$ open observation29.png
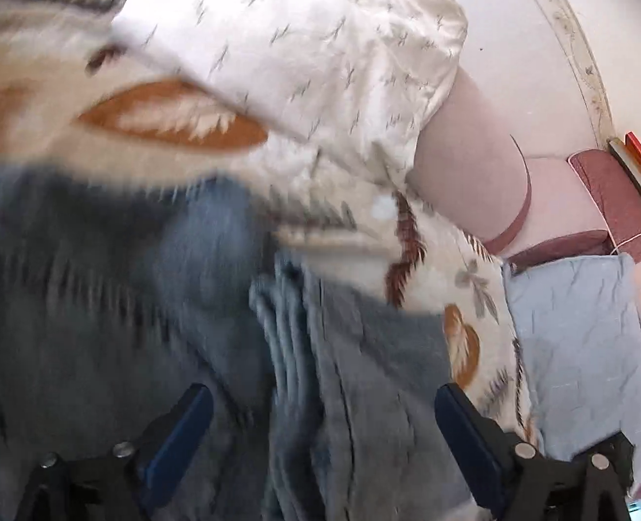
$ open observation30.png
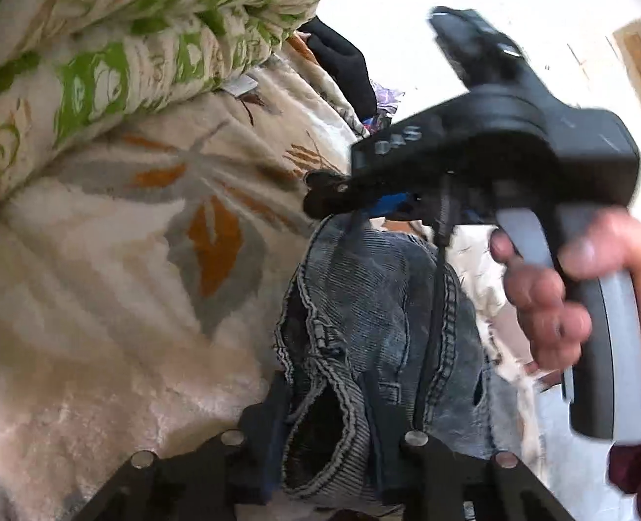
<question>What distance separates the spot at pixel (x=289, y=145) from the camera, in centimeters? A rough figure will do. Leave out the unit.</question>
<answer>27</answer>
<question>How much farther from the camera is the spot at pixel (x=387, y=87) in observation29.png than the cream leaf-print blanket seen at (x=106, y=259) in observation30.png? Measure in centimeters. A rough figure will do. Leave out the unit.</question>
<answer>18</answer>
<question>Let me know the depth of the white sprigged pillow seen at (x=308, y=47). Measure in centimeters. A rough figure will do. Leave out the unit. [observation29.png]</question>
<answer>22</answer>
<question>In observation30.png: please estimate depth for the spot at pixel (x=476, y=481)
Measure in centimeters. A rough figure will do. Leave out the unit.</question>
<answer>5</answer>
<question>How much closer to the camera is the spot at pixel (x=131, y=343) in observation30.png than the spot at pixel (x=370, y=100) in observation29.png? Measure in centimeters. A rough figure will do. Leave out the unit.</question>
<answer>19</answer>
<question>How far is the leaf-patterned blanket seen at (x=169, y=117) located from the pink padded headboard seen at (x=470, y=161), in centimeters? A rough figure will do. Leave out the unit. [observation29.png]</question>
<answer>44</answer>
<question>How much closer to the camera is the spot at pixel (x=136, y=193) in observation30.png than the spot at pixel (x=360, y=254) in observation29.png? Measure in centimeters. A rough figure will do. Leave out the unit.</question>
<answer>15</answer>
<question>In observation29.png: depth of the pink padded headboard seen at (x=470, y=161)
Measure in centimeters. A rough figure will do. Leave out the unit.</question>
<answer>44</answer>
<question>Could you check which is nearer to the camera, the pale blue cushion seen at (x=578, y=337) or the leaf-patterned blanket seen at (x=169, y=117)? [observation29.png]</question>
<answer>leaf-patterned blanket</answer>
